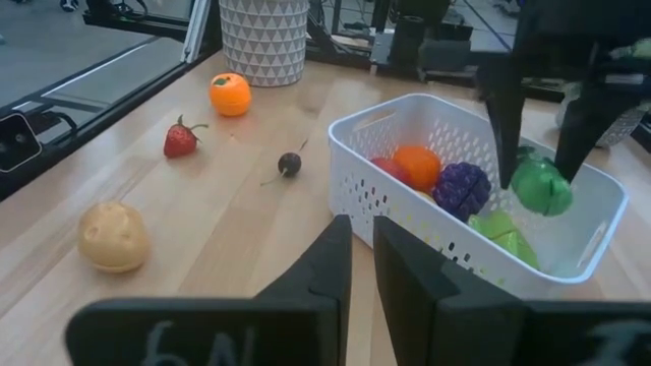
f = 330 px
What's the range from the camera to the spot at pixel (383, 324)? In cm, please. roughly 23.3 cm
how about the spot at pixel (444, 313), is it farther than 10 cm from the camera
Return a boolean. false
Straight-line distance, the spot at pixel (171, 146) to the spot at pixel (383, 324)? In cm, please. roughly 27.3 cm
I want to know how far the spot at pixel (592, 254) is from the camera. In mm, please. roughly 200 mm
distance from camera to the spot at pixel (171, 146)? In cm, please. roughly 34.9 cm
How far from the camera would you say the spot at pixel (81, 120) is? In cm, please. roughly 39.2 cm
